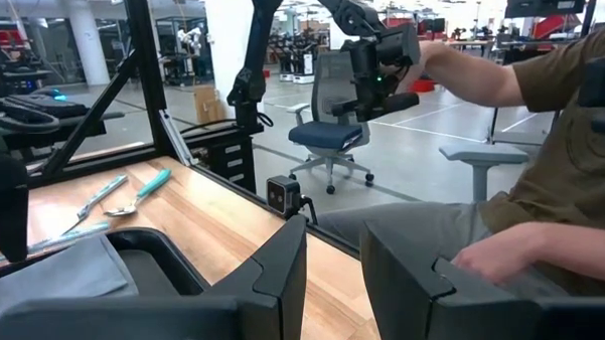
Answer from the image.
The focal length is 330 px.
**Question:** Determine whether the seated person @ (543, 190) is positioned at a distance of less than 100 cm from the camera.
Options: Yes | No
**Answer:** Yes

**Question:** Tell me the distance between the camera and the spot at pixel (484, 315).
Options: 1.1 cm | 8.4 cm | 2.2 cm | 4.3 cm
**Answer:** 4.3 cm

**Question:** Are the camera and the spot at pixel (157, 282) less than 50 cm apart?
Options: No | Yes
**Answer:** Yes

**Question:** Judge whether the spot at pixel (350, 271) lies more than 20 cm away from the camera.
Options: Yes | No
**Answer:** Yes

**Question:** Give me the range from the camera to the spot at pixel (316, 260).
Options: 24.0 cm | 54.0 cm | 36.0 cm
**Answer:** 36.0 cm

